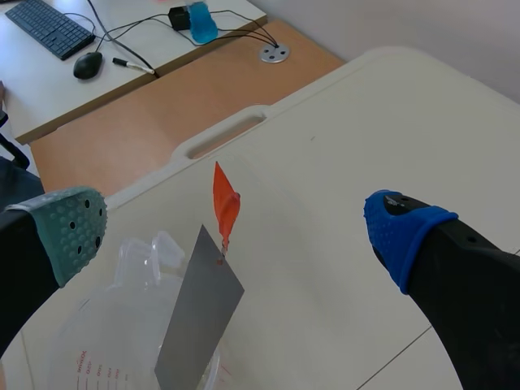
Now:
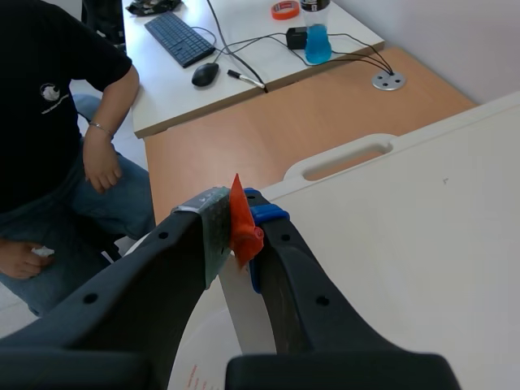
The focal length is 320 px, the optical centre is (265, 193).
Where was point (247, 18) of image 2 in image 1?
[126, 0]
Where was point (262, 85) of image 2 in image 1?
[152, 71]
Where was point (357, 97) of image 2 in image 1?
[247, 73]
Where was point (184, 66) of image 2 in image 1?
[63, 58]
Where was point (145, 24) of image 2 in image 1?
[7, 13]
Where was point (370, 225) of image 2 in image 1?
[251, 190]
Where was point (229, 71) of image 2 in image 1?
[114, 60]
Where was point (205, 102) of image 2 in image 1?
[94, 95]
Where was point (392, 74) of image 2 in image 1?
[277, 46]
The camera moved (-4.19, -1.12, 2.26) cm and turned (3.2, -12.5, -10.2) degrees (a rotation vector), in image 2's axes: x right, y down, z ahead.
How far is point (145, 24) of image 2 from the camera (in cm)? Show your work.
Match in image 1: (7, 13)
Lens distortion: small
With the camera's turn undone = (7, 13) rotated by (-3.2, 12.5, 10.2) degrees = (139, 25)
Parallax in x = 139 - 145 = -6 px, too small to triangulate
Depth ≈ 115.2 cm
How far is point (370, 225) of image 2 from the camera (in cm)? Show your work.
Match in image 1: (251, 190)
Lens distortion: small
With the camera's turn undone = (251, 190) rotated by (-3.2, 12.5, 10.2) degrees = (320, 212)
Parallax in x = 320 - 370 = -50 px
Pixels from centre = 320 - 265 = 55 px
Depth = (focal length × move right - pixels from centre × move ahead) / parallax = (320 × (-4.19) - 55 × 2.26) / (-50) = (-1340.8 - 124.3) / (-50) = -1465.1 / (-50) = 29.3 cm
